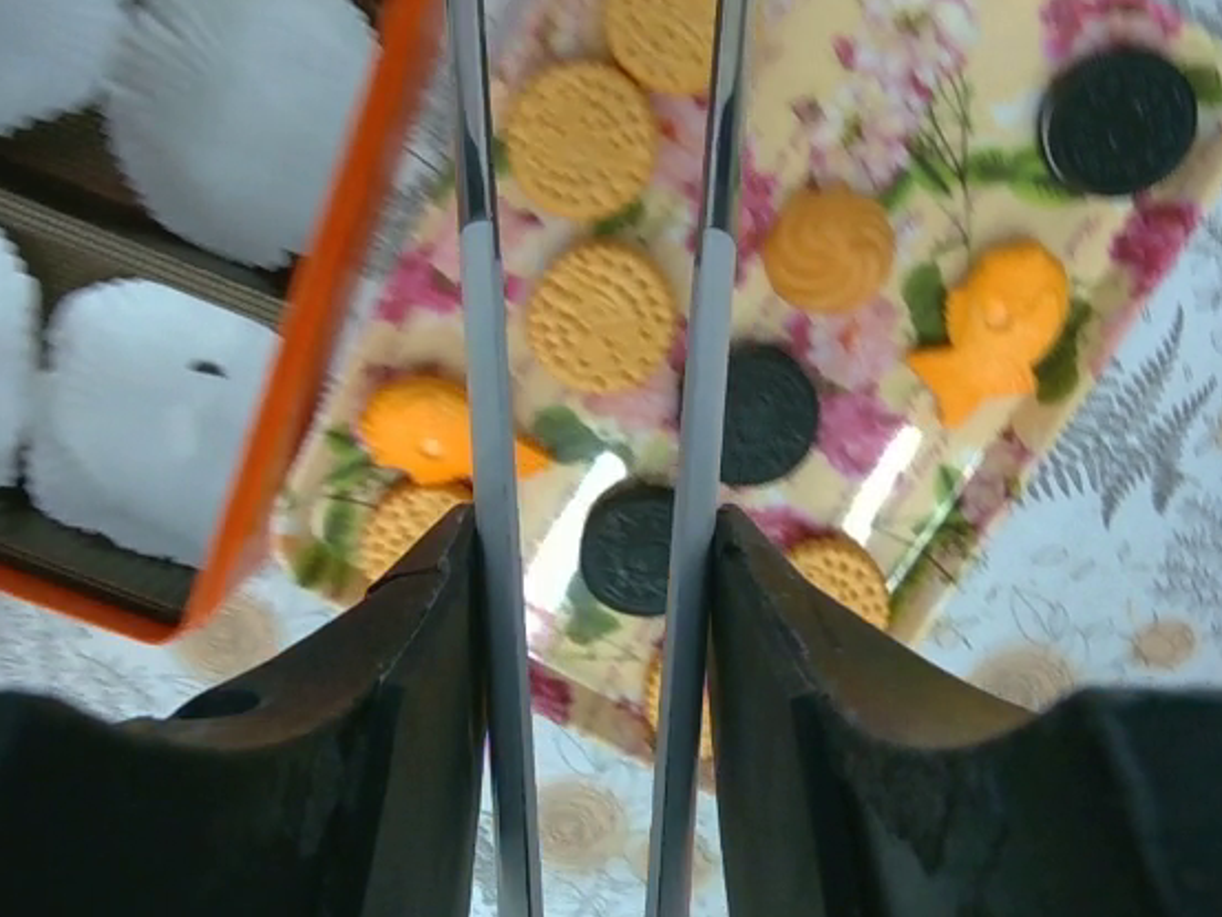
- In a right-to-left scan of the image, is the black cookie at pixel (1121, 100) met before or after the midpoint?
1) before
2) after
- 1
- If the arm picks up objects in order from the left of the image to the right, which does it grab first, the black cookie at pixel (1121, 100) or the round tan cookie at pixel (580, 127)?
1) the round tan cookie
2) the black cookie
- 1
